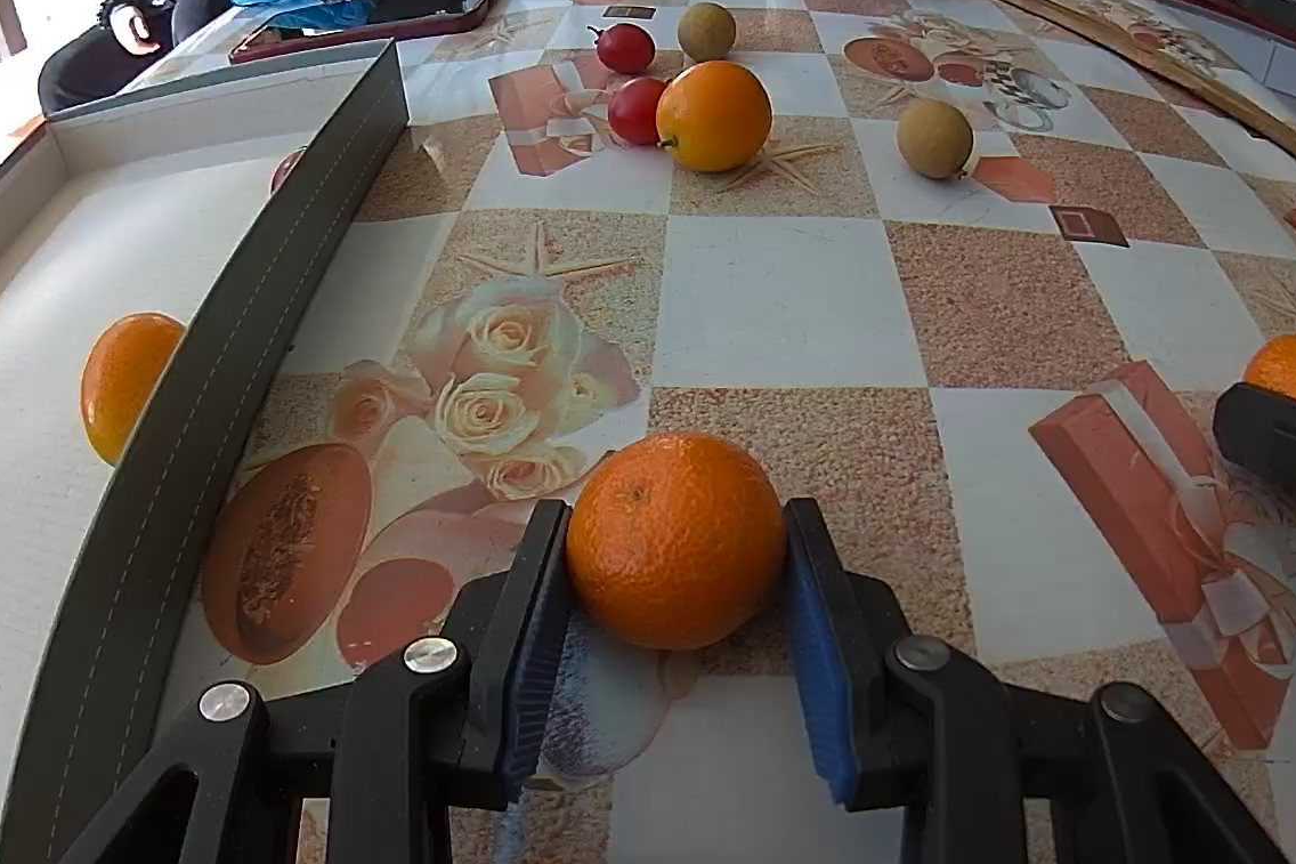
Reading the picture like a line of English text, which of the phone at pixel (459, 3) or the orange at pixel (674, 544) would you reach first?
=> the phone
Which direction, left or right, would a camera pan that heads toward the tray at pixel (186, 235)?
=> left
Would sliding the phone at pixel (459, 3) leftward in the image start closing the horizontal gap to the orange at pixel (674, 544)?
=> no
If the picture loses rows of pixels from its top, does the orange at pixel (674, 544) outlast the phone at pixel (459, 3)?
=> yes
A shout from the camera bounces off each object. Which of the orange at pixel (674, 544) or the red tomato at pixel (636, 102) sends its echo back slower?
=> the red tomato
